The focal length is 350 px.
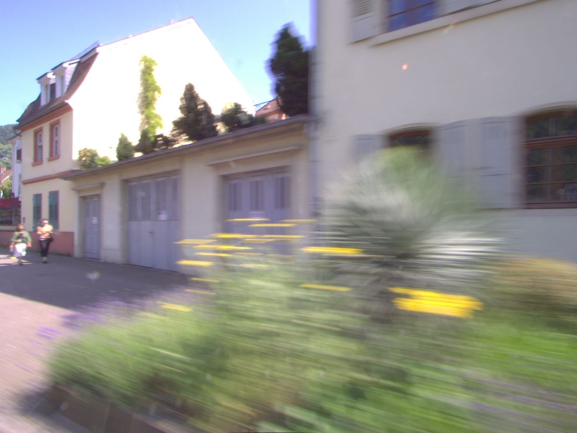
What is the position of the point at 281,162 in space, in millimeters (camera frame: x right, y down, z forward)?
(-166, -1206, 8245)

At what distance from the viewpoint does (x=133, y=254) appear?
43.2 feet

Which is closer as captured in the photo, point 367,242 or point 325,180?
point 367,242

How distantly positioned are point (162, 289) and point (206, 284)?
111 centimetres

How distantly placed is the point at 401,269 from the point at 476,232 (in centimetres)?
59

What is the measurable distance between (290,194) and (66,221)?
46.5ft

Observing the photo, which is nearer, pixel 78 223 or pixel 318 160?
pixel 318 160

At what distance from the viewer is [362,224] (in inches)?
103

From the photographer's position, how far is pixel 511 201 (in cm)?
587

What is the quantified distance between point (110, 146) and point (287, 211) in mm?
10240

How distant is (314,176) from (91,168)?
13.4 metres

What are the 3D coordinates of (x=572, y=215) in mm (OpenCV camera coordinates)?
(4279, -17, 5565)

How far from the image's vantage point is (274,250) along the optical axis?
8614mm

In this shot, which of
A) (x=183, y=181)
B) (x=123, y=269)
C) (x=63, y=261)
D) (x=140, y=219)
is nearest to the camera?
(x=183, y=181)

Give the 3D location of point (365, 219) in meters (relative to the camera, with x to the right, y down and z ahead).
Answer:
(0.57, 0.02, 2.69)

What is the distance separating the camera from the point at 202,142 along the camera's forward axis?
1113 cm

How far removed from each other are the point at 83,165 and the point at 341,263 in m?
17.8

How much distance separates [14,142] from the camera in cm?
3826

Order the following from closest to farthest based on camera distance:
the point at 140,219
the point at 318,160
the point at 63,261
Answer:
the point at 318,160 < the point at 140,219 < the point at 63,261

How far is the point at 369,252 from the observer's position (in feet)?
9.64

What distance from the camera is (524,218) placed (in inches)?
230

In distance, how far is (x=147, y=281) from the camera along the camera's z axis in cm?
937
